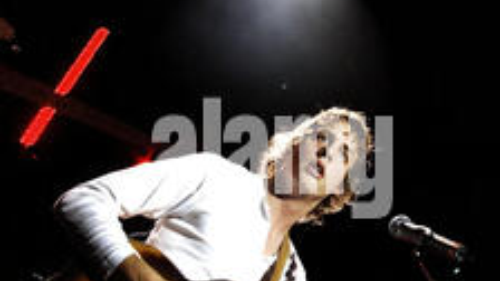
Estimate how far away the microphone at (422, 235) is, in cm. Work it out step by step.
Edges: (388, 221), (463, 260)
Physical size parallel to the image plane ≈ 37.2 cm
Size in the image = √((463 − 388)² + (260 − 221)²) = 85 px
Focal length ≈ 680 px
Distance = focal length × physical size / size in the image = 680 × 37.2 / 85 = 297.6 cm
